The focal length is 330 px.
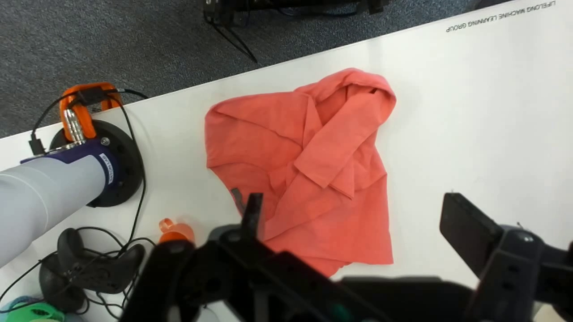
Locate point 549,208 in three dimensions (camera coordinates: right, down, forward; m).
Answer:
(0.475, 0.084, 0.596)

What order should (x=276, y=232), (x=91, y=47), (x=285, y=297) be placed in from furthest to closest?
(x=91, y=47) → (x=276, y=232) → (x=285, y=297)

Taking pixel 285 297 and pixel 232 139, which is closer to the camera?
pixel 285 297

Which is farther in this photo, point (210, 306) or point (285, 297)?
point (210, 306)

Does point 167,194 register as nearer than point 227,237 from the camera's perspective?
No

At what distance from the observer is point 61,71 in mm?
1299

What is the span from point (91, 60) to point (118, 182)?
3.152 ft

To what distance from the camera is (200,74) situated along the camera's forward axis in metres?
1.296

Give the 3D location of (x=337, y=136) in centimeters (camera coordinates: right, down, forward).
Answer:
(7.8, -4.1, 51.5)

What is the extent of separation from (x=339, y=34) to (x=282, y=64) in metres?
0.827

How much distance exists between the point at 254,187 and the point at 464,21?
0.429 metres

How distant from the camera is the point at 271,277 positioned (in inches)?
3.48

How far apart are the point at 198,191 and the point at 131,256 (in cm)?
17.5

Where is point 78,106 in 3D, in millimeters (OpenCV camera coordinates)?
(-338, -91, 530)

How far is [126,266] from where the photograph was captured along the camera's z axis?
598 mm

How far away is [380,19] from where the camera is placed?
1.238 meters

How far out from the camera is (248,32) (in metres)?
1.253

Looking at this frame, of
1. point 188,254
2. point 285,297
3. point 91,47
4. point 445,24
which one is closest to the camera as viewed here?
point 285,297

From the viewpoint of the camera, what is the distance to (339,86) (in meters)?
0.519

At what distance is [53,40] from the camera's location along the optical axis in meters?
1.264

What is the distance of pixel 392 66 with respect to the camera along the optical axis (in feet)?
1.722

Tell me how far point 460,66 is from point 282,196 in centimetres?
35.6

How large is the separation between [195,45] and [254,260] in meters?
1.306
